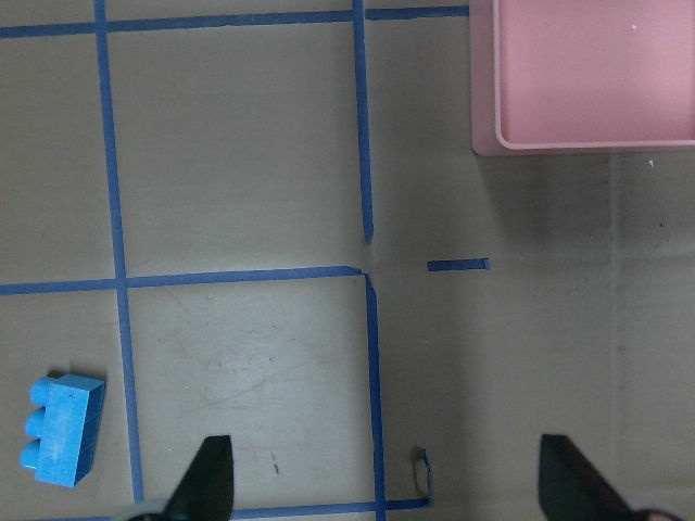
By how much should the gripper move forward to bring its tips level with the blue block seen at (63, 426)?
Approximately 28.8 cm.
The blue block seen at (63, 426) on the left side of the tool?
Yes.
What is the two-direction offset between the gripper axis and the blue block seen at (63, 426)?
Left by 27.9 cm, down by 12.7 cm.
